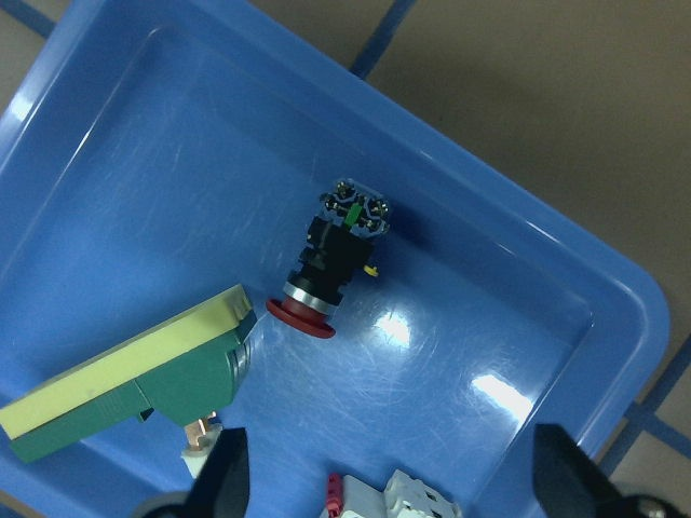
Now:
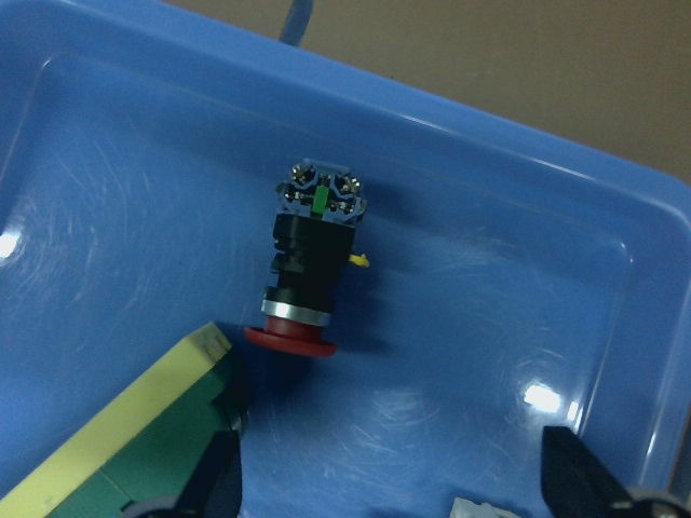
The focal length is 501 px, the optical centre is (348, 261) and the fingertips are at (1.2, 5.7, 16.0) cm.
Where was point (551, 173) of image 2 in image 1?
[545, 240]
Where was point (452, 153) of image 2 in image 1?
[471, 202]
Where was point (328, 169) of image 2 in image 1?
[366, 192]
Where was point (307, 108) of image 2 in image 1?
[362, 132]
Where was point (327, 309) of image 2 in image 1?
[334, 302]
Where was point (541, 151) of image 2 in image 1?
[542, 221]
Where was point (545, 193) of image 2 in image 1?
[537, 253]
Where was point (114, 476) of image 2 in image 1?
[143, 386]
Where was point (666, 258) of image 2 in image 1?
[620, 333]
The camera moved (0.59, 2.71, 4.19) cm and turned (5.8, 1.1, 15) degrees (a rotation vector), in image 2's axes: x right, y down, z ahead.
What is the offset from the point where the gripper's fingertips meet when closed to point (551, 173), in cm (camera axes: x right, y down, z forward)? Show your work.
Same point in image 1: (545, 240)
Lens distortion: small
Corrected for the turn = (545, 240) rotated by (-5.8, -1.1, -15) degrees = (528, 242)
Shift in y = 242 - 173 = 69 px
Pixels from centre = 242 - 261 = -19 px
Depth = (focal length · move down - pixels from centre · move ahead) / shift = (501 · 2.71 - (-19) · 4.19) / 69 = (1357.71 - (-79.61)) / 69 = 1437.32 / 69 = 20.8 cm
Right of the camera = (x - centre x) · depth / focal length = (551 - 348) · 20.8 / 501 = 8.4 cm
Down from the camera = (y - centre y) · depth / focal length = (173 - 261) · 20.8 / 501 = -3.7 cm
From the fingertips = (right, down, depth) - fingertips = (8.4, -3.7, 20.8) - (1.2, 5.7, 16.0) = (7.2, -9.4, 4.8) cm
Would closing now pinch that exact spot? no
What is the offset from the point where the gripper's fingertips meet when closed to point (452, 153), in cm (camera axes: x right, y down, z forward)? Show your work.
Same point in image 1: (471, 202)
Lens distortion: small
Corrected for the turn = (471, 202) rotated by (-5.8, -1.1, -15) degrees = (447, 224)
Shift in y = 224 - 153 = 71 px
Pixels from centre = 224 - 261 = -37 px
Depth = (focal length · move down - pixels from centre · move ahead) / shift = (501 · 2.71 - (-37) · 4.19) / 71 = (1357.71 - (-155.03)) / 71 = 1512.74 / 71 = 21.3 cm
Right of the camera = (x - centre x) · depth / focal length = (452 - 348) · 21.3 / 501 = 4.4 cm
Down from the camera = (y - centre y) · depth / focal length = (153 - 261) · 21.3 / 501 = -4.6 cm
From the fingertips = (right, down, depth) - fingertips = (4.4, -4.6, 21.3) - (1.2, 5.7, 16.0) = (3.2, -10.3, 5.3) cm
Would closing now pinch that exact spot? no
